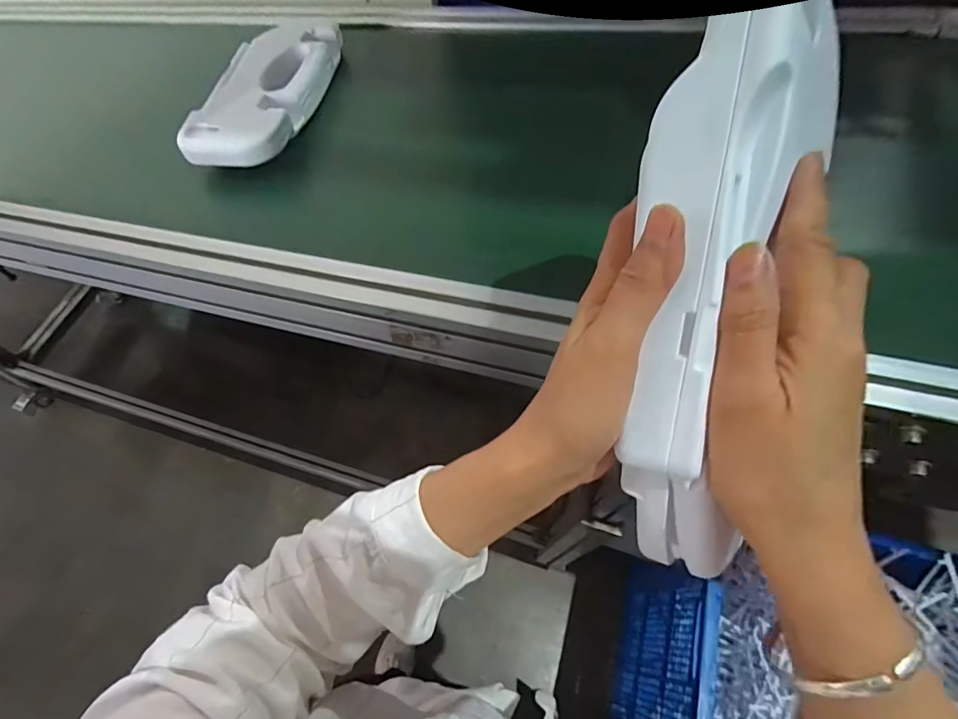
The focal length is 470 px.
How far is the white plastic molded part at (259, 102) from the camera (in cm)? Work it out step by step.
Endpoints: (321, 20), (211, 166)
Real span ≈ 21.4 cm
Span in pixels = √((321 − 211)² + (166 − 20)²) = 183 px
Distance from the camera = focal length × real span / span in pixels = 470 × 21.4 / 183 = 55.0 cm
